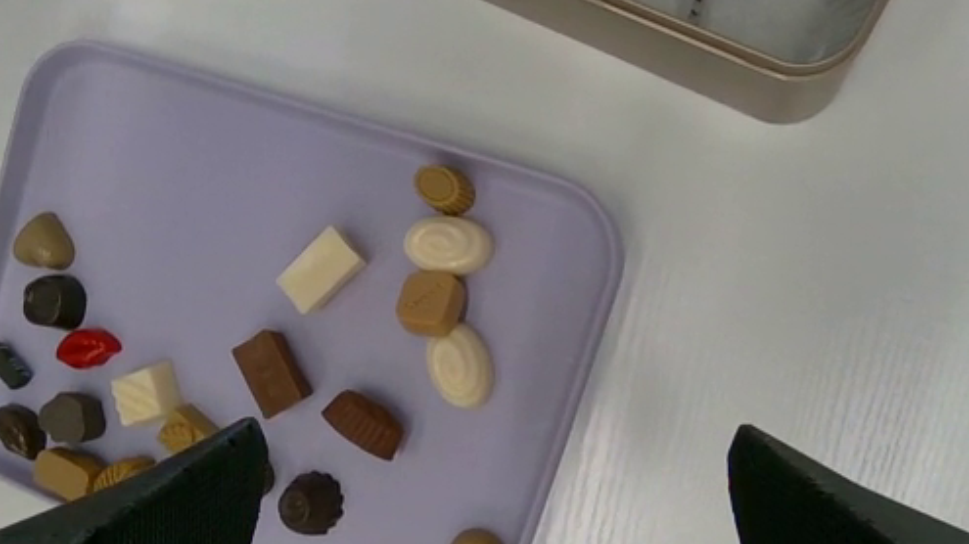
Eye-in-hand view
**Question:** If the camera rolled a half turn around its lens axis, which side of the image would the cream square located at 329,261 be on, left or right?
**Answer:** right

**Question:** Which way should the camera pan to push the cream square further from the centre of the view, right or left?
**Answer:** right

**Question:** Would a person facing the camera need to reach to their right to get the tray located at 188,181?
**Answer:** yes

